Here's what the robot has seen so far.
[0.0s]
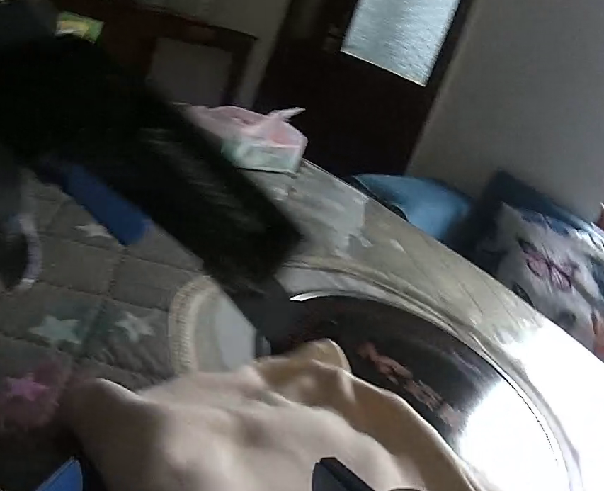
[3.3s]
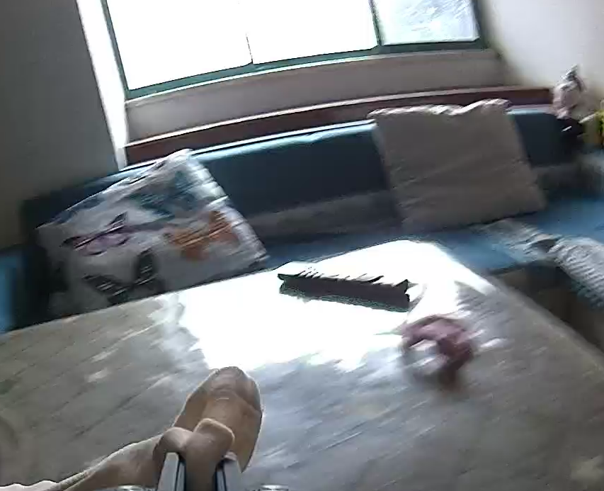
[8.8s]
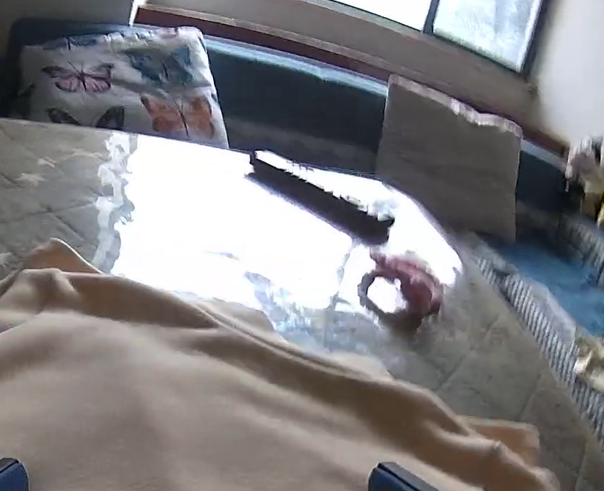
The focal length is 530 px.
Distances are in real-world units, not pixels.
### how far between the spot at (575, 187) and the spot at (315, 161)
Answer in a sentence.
My estimate is 1.16 meters.

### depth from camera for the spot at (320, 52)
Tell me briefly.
2.27 meters.

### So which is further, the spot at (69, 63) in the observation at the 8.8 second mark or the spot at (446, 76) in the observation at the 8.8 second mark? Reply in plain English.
The spot at (446, 76) in the observation at the 8.8 second mark, by depth.

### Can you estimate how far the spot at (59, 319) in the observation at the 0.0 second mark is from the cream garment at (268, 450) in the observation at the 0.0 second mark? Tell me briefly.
Estimated: 0.13 meters.

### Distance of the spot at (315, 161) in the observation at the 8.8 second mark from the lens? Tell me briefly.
Depth: 1.94 meters.

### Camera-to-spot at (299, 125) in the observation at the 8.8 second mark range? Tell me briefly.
1.89 meters or so.

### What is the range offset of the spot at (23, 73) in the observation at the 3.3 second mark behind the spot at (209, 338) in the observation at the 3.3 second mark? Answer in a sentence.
The spot at (23, 73) in the observation at the 3.3 second mark sits 1.29 meters further back.

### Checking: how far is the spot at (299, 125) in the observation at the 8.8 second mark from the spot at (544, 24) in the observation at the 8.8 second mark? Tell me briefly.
roughly 1.90 meters

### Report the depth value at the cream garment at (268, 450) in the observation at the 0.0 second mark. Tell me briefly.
Roughly 0.19 meters from the viewpoint.

